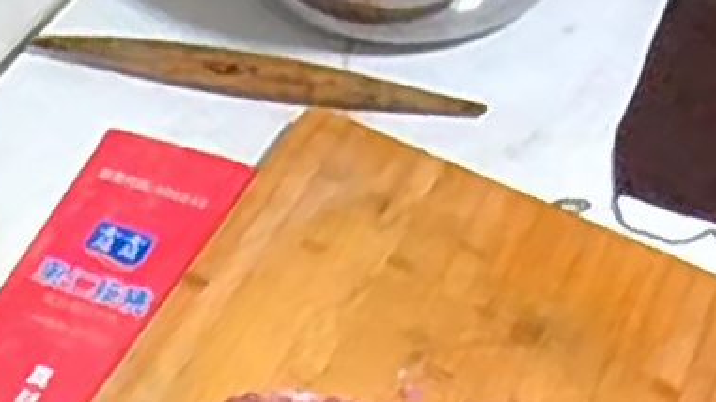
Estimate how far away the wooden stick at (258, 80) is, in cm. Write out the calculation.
Edges: (31, 39), (482, 115)
Physical size ≈ 33.9 cm
Size in pixels = √((482 − 31)² + (115 − 39)²) = 457 px
Focal length ≈ 1200 px
Distance = focal length × physical size / size in pixels = 1200 × 33.9 / 457 = 89.0 cm
